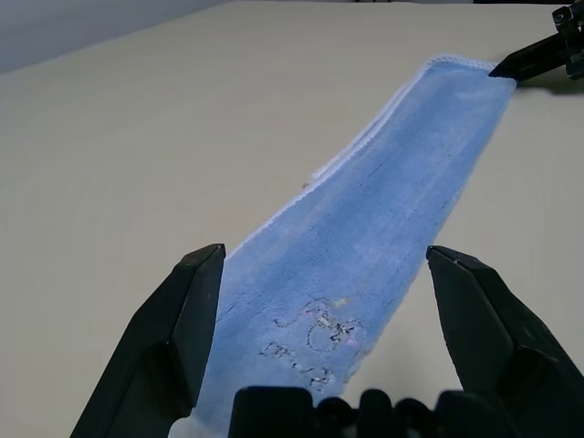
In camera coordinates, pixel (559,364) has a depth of 0.068 meters.
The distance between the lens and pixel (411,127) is 0.289 meters.
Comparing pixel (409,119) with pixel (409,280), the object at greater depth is pixel (409,119).
